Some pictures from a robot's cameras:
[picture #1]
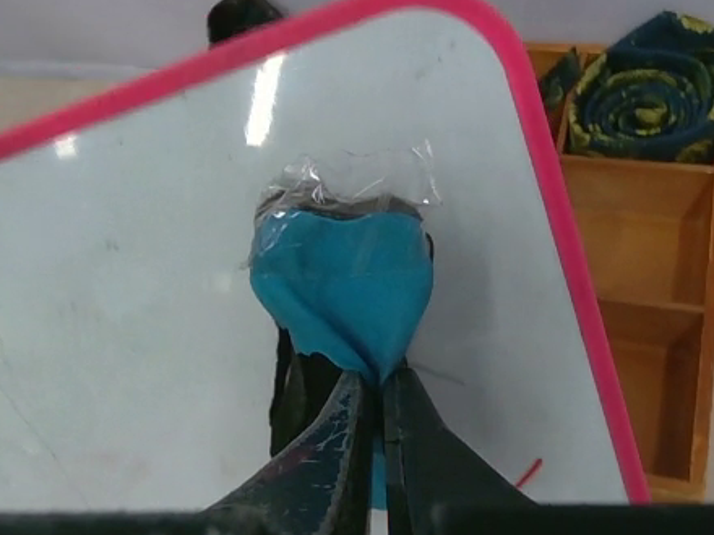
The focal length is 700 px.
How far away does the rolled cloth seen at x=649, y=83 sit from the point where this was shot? Somewhere near 40.3 cm.
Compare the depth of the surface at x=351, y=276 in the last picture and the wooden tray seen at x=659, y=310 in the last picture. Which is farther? The wooden tray seen at x=659, y=310 in the last picture is the more distant one.
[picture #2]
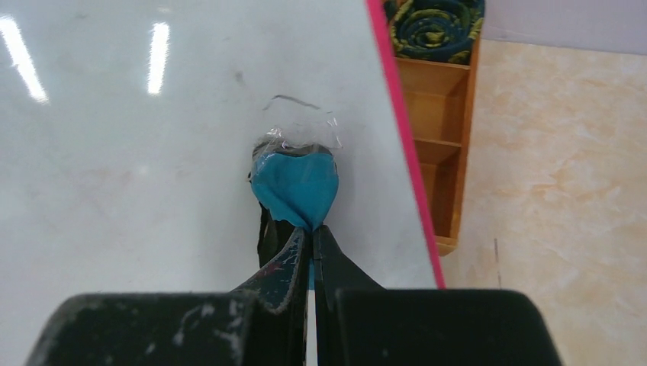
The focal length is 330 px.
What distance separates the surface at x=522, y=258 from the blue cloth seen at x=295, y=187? It comes to 25.7 cm.
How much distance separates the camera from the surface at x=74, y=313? That's 3.2 cm.
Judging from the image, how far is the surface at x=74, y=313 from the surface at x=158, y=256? roughly 13.3 cm
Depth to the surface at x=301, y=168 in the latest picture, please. I'd say 12.7 cm.
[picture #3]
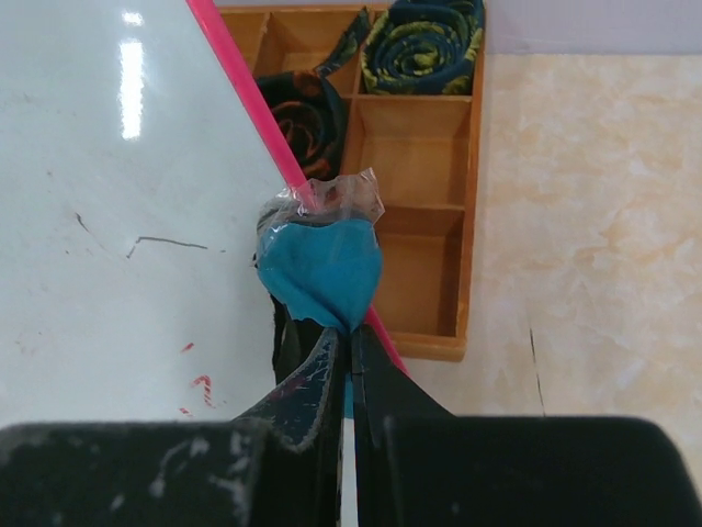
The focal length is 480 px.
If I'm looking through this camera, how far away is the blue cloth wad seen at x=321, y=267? I'd say 13.0 cm.
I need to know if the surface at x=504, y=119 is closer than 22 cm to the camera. No
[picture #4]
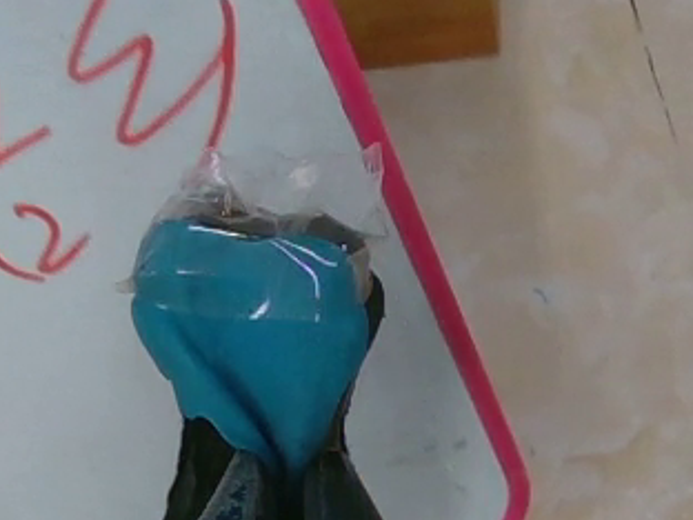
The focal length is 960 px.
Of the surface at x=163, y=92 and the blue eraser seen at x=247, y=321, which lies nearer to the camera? The blue eraser seen at x=247, y=321 is in front.
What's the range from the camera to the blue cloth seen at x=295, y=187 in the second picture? The camera is 12.8 cm from the blue cloth seen at x=295, y=187 in the second picture.
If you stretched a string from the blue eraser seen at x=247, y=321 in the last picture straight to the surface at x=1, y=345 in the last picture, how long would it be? It comes to 10.1 cm.
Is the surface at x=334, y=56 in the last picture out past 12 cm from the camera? Yes
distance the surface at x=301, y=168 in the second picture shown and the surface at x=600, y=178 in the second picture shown Best guess: 32.6 cm.
